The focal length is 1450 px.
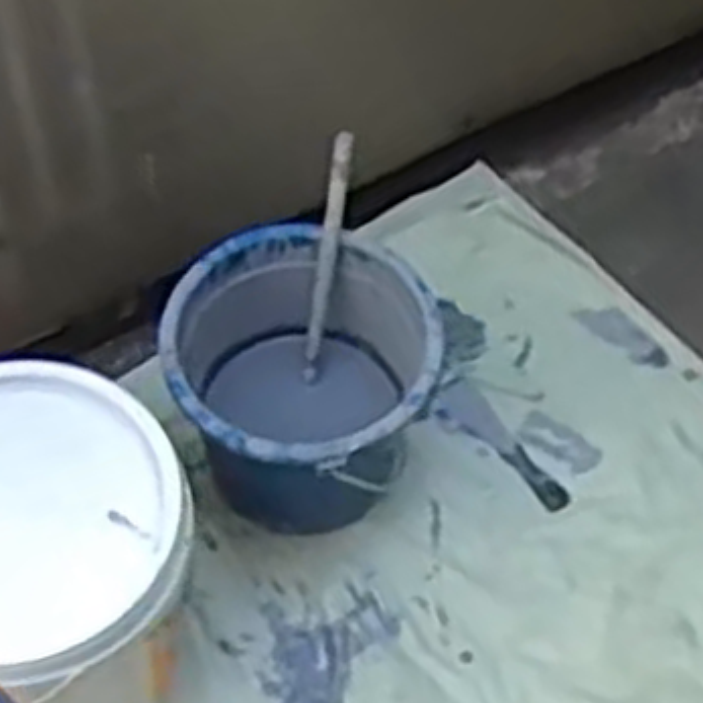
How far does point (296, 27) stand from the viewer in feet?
5.303

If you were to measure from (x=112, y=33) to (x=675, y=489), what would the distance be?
82.7 centimetres

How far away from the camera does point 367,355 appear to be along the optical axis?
1707 millimetres

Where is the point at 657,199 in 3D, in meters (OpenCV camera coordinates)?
(0.406, -0.202, 1.951)

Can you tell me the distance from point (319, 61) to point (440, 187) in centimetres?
34.7

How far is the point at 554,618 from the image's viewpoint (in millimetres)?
1635

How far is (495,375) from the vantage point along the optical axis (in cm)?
180.7

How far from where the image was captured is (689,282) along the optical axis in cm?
188.1

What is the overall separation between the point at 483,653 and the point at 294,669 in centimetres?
20.8

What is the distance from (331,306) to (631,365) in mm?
404

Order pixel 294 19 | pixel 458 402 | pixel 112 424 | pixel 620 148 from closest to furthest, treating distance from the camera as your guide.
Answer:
pixel 112 424
pixel 294 19
pixel 458 402
pixel 620 148

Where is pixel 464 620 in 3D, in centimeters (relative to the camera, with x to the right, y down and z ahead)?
(12.6, 30.0, 161.9)

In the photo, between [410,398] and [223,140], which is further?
[223,140]

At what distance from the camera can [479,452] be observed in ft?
5.728

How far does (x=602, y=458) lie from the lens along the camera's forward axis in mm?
1732

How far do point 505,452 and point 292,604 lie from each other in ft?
1.048

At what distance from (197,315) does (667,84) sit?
2.761 ft

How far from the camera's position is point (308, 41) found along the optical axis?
64.30 inches

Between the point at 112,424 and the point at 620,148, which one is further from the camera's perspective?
the point at 620,148

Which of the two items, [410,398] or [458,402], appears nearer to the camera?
[410,398]

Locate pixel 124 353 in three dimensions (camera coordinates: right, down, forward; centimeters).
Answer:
(-28.9, 0.3, 184.1)

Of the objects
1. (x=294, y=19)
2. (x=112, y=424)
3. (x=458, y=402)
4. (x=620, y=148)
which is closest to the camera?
(x=112, y=424)

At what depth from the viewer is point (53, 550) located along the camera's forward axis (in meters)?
1.338
